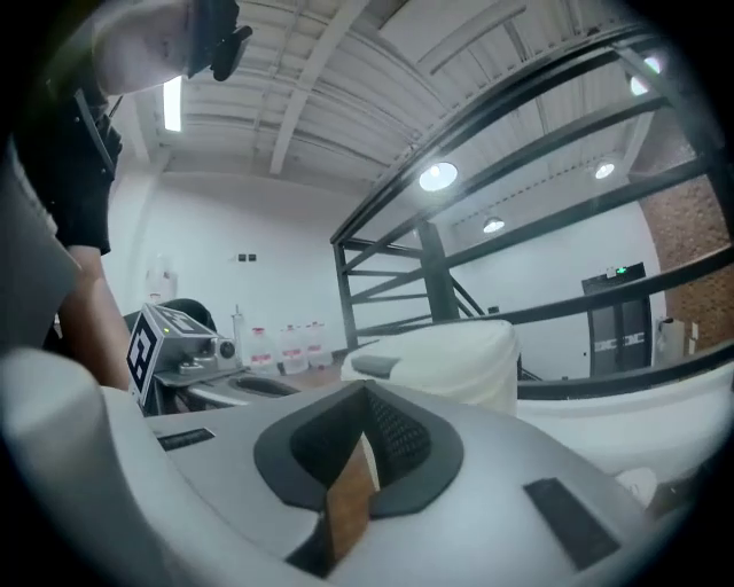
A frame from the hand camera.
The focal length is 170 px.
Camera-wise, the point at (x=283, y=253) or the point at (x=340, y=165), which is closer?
the point at (x=283, y=253)
